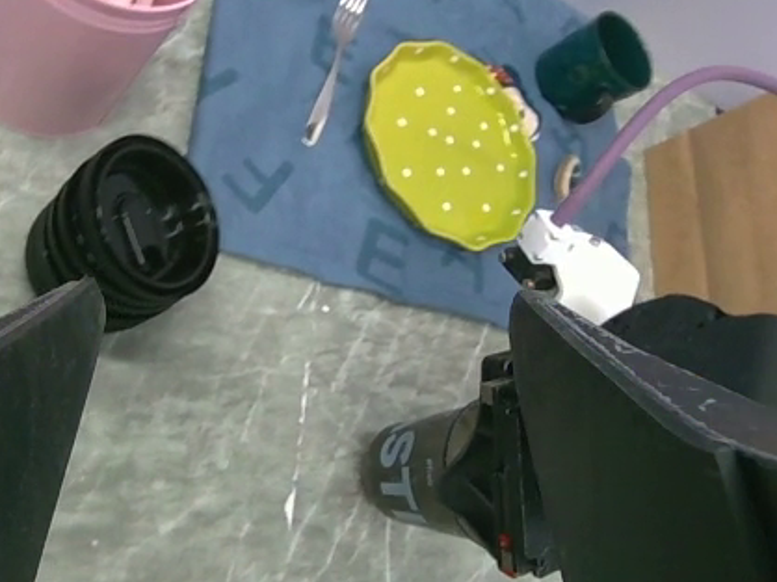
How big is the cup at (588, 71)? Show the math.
Physical size ≈ 11.8 cm
Opposite edges: (547, 99), (639, 39)
Size in pixels = √((639 - 547)² + (99 - 39)²) = 110 px
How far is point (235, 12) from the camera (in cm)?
56.6
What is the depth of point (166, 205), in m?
0.417
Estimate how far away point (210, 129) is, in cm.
52.1
